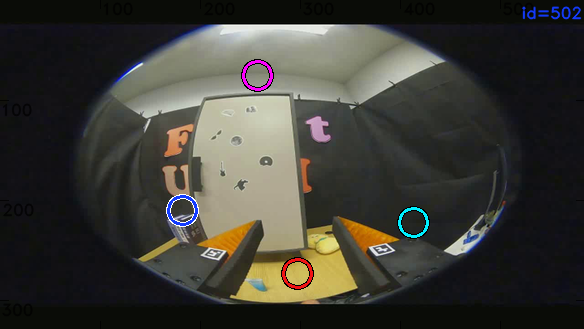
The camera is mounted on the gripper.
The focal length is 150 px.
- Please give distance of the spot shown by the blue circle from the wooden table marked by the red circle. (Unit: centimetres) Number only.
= 99.8
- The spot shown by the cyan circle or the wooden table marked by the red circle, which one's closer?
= wooden table marked by the red circle
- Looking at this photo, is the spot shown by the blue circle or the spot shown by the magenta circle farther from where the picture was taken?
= spot shown by the magenta circle
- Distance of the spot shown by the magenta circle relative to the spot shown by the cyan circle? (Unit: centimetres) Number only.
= 274.0
